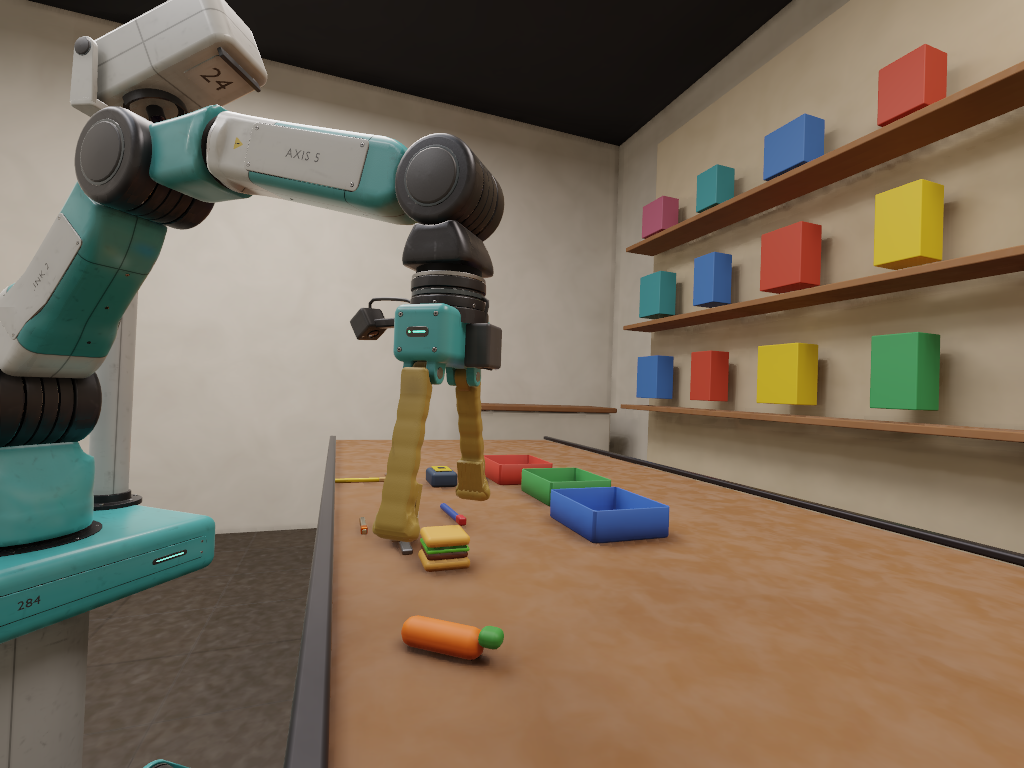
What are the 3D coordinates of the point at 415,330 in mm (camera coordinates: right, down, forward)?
(-73, -40, 360)

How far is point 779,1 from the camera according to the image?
269.3 centimetres

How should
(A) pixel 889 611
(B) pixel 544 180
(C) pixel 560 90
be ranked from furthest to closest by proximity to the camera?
(B) pixel 544 180
(C) pixel 560 90
(A) pixel 889 611

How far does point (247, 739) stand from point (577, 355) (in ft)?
11.00

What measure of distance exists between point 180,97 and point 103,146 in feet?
1.25

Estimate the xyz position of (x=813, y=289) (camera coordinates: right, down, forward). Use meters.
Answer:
(1.271, -0.398, 2.009)

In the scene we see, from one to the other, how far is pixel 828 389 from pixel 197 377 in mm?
3709

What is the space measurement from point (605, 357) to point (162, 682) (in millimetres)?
3566

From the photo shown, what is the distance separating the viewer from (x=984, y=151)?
5.590 ft

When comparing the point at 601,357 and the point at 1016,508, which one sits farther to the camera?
the point at 601,357

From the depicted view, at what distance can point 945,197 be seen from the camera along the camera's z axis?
1.81m

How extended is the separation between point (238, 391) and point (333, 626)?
3.32 metres

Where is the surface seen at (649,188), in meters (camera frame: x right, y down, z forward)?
(1.118, -1.589, 3.874)

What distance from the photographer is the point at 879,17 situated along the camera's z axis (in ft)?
6.77

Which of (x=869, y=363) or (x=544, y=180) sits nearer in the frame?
(x=869, y=363)

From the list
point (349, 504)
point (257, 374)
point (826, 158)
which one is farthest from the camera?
point (257, 374)

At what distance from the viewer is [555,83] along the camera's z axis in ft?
11.42

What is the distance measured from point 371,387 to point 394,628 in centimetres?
328.3

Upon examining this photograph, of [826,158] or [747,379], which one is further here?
[747,379]

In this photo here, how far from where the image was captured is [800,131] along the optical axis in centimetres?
217.0

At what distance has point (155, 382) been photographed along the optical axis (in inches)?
122.57

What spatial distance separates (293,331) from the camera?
3396mm

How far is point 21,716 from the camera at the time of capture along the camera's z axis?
56.1 cm
